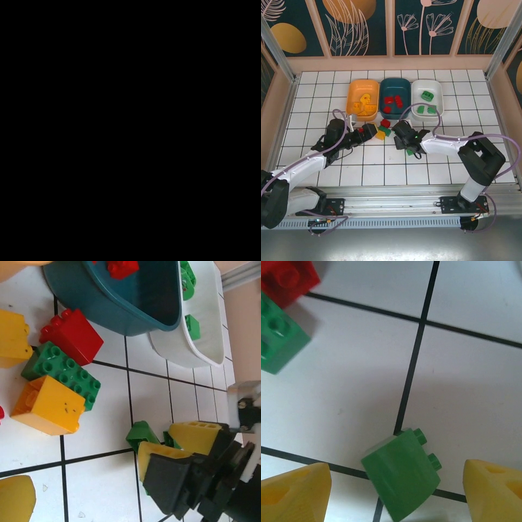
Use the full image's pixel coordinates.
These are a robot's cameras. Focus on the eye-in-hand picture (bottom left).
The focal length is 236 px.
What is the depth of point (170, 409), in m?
0.370
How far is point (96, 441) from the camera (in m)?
0.241
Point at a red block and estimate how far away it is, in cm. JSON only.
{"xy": [71, 331], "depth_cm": 19.6}
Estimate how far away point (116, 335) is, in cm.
29.1
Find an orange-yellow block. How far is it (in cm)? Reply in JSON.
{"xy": [47, 405], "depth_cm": 16.9}
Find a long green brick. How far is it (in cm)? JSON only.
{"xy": [61, 374], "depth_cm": 19.2}
